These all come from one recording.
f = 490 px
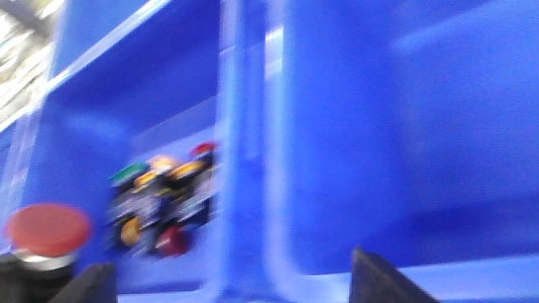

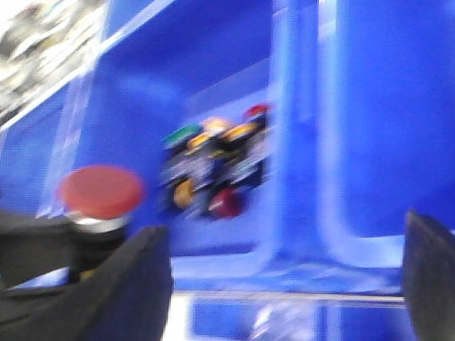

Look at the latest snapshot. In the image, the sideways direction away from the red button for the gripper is right.
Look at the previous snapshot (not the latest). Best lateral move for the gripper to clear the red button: right.
